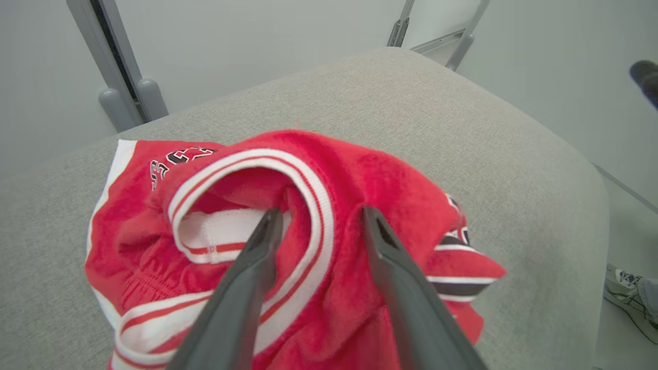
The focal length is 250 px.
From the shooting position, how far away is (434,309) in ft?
0.20

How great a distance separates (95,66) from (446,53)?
148.2 cm

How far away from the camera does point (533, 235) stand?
0.838 ft

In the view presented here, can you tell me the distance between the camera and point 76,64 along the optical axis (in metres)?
0.41

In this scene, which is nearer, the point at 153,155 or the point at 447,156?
the point at 153,155

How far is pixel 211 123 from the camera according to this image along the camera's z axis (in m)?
0.29

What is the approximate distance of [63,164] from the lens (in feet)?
0.75

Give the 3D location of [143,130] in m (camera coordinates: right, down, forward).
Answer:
(-0.200, -0.050, 0.276)

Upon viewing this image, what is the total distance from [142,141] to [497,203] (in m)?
0.35

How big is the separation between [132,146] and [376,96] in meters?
0.30

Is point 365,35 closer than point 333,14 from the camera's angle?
No

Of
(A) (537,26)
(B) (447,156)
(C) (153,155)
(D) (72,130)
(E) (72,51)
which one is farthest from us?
(A) (537,26)

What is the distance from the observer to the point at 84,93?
440 mm

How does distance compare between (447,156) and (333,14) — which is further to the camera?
(333,14)

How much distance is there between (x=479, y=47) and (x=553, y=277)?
3.675 ft

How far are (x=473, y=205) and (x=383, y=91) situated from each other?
213mm

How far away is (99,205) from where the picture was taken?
19.5 centimetres

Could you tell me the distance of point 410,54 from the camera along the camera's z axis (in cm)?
52.5

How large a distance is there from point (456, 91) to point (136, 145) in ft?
1.50

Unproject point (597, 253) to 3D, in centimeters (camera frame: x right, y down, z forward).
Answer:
(29.7, 8.4, 26.3)

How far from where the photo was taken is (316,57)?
0.82 meters

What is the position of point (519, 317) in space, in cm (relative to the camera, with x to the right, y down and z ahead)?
(15.6, 11.4, 19.9)

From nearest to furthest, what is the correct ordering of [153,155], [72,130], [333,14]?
[153,155], [72,130], [333,14]
